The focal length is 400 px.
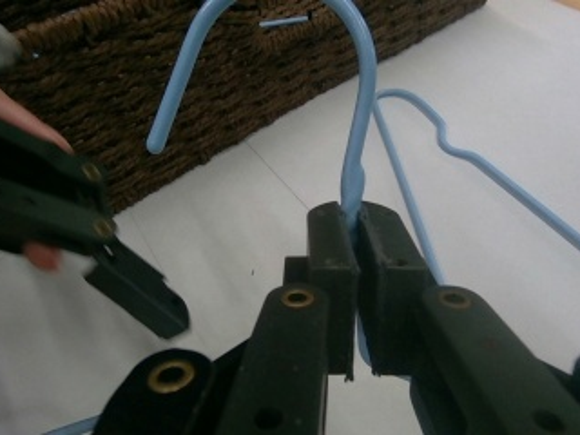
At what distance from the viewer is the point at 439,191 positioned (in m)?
0.24

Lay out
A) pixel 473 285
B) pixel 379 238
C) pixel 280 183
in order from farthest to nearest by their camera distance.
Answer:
pixel 280 183 → pixel 473 285 → pixel 379 238

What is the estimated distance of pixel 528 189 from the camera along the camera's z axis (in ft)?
0.75

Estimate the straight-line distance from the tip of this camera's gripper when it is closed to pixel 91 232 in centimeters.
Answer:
8.6

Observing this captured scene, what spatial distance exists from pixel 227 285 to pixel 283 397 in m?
0.18

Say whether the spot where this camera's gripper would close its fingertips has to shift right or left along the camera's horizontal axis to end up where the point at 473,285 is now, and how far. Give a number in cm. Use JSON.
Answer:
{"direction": "right", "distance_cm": 8.1}

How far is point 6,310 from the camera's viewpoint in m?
0.23

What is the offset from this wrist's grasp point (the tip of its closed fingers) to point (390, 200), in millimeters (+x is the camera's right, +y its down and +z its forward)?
(46, -17, 127)

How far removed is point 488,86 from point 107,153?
0.860ft

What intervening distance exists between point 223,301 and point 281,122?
0.457 feet

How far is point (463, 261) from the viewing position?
209 millimetres

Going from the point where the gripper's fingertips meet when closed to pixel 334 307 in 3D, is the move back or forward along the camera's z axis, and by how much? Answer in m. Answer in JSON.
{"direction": "back", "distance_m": 0.036}

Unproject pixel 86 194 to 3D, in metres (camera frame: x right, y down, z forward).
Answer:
(-0.075, -0.008, 0.149)

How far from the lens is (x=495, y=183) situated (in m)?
0.23

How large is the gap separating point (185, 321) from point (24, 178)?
75 millimetres

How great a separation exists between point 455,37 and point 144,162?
26.4 cm

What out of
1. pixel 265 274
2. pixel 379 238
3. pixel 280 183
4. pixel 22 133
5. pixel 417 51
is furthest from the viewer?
pixel 417 51

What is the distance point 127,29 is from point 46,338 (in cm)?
16.8

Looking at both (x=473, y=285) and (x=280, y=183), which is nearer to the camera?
(x=473, y=285)

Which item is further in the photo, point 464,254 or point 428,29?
point 428,29

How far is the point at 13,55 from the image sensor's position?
0.17m

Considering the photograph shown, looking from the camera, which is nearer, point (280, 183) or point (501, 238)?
point (501, 238)

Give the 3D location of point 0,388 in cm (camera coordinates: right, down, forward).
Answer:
(-14.8, 8.8, 21.0)

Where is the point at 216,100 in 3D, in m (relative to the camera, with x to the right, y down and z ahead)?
(-0.047, -0.076, 0.257)

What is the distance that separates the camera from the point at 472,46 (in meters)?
0.31

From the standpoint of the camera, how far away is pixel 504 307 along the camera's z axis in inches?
7.54

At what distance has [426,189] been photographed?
0.24 metres
